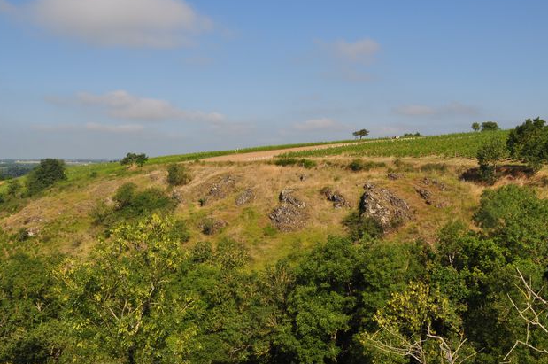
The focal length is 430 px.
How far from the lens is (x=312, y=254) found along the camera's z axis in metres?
33.7

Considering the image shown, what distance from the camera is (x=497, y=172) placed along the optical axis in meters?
66.8

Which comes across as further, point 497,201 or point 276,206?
point 276,206

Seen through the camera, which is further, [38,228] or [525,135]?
[38,228]

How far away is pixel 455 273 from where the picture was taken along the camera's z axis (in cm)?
2947

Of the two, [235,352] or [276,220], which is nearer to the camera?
[235,352]

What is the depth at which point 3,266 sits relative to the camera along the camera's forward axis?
121ft

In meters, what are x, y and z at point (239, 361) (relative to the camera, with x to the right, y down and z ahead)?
(-2.91, 15.22, 35.42)

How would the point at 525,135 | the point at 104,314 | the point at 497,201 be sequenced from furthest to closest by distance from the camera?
1. the point at 525,135
2. the point at 497,201
3. the point at 104,314

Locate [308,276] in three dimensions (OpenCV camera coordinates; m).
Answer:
(2.62, 7.22, 32.14)

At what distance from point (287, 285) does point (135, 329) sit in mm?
25416

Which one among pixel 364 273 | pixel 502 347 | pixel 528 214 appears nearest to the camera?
pixel 502 347

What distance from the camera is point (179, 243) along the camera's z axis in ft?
42.1

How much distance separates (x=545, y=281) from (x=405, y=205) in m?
36.5

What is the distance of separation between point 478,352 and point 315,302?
10790 millimetres

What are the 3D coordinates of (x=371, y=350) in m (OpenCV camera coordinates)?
(5.88, 10.18, 25.30)

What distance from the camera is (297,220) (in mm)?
67230

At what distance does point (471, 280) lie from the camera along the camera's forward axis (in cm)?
2941

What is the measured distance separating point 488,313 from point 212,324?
64.1 ft

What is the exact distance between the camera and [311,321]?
2952 centimetres

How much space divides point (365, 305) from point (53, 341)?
20506mm

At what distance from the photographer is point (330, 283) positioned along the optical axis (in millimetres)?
31814

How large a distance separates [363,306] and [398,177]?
43.6 metres
